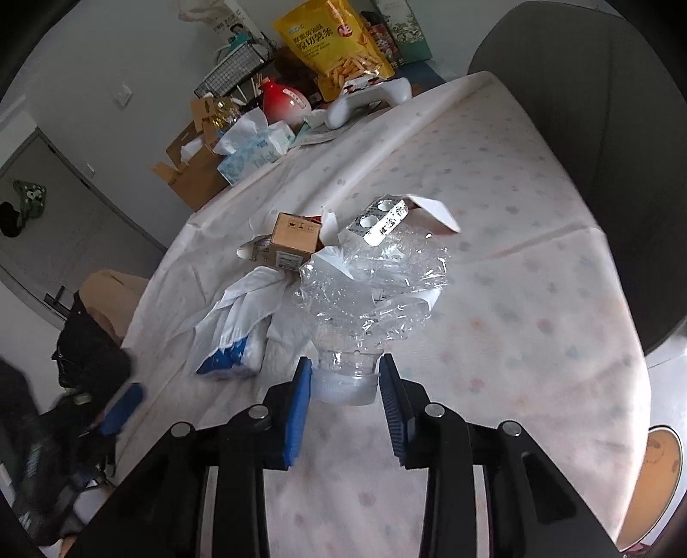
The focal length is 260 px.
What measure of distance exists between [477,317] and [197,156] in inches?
22.77

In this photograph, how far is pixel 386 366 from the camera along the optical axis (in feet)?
0.35

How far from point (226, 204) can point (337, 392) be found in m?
0.42

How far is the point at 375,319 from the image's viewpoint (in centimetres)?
11.4

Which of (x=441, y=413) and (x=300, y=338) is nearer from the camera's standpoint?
(x=441, y=413)

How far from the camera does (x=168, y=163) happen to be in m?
0.94

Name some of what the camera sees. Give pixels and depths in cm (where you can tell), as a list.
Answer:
- crushed clear plastic bottle (374, 283)
- small brown carton (294, 243): 17.1 cm
- silver pill sheet (380, 219): 14.1 cm
- yellow snack bag (335, 43)
- blue tissue pack (258, 153): 39.4 cm
- white game controller (395, 90): 28.5 cm

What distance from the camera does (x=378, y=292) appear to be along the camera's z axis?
12.3cm

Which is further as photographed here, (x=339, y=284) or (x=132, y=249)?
(x=132, y=249)

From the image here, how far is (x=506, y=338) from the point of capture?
0.11 metres

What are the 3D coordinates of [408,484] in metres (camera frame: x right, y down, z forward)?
(0.031, 0.091, 0.099)

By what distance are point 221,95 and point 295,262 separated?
30.47 inches

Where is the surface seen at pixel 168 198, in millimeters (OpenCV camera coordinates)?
(-974, -529, 1162)

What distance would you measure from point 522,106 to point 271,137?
1.275 feet

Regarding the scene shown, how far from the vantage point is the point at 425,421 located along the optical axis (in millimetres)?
71

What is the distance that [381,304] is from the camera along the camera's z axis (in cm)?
11.6

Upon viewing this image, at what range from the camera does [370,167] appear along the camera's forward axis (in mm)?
239

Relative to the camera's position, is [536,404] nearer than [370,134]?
Yes
